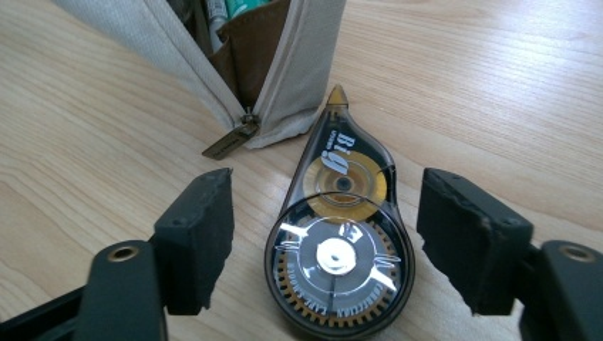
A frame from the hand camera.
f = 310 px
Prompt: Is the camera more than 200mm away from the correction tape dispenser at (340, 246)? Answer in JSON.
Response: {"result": false}

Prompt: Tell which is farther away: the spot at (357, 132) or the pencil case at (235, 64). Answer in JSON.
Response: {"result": "spot at (357, 132)"}

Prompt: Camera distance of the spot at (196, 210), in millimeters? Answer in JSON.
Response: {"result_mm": 71}

